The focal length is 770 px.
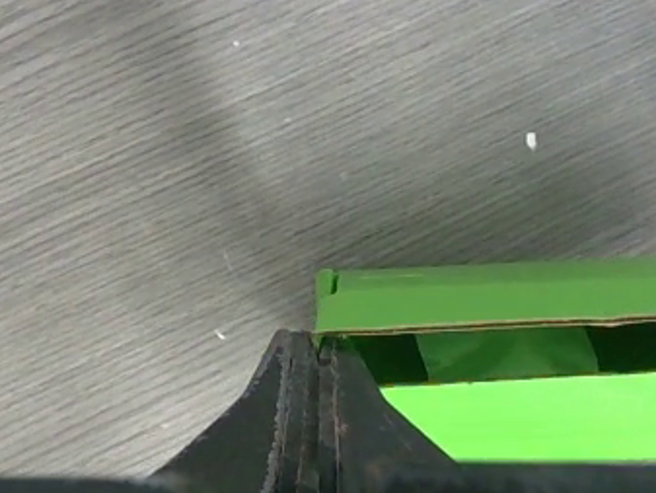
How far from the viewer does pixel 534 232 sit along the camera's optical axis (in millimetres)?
246

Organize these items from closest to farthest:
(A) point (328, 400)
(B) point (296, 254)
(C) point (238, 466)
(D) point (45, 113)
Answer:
(C) point (238, 466) < (A) point (328, 400) < (D) point (45, 113) < (B) point (296, 254)

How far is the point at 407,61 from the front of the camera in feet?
0.747

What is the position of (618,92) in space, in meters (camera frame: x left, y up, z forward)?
(-0.092, 0.049, 0.243)

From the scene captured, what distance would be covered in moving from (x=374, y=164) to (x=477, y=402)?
0.099m

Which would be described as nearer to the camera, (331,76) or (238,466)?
(238,466)

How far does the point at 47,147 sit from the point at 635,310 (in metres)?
0.157

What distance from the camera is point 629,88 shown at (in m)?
0.244

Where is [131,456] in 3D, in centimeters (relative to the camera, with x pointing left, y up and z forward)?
(6.0, -6.4, 23.2)

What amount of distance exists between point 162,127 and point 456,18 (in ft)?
0.303

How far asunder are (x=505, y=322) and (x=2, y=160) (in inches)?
5.76

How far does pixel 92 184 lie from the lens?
0.215 metres

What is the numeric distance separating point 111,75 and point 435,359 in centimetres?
12.0

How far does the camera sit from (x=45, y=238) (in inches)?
8.47

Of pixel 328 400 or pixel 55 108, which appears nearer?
pixel 328 400

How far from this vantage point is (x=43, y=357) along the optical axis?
0.725 ft

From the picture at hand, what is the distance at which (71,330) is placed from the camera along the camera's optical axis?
0.221 meters

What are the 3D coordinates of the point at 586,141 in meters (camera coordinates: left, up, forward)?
(-0.083, 0.034, 0.244)

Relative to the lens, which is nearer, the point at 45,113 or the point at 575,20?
the point at 45,113

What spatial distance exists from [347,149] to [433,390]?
9.8 centimetres

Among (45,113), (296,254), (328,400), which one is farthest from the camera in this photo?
(296,254)

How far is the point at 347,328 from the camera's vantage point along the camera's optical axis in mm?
134

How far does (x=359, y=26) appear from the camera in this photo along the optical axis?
22.3cm
